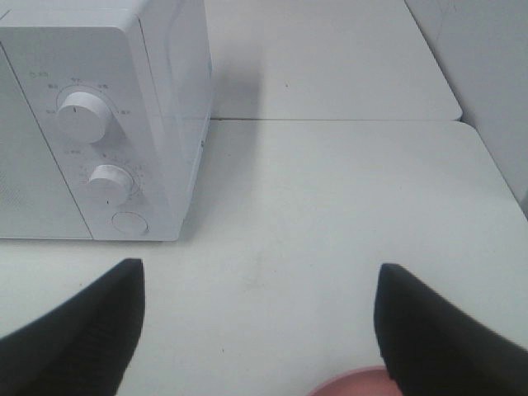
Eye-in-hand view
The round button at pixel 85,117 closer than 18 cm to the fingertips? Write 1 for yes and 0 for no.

0

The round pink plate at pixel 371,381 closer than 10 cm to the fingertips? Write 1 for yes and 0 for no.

0

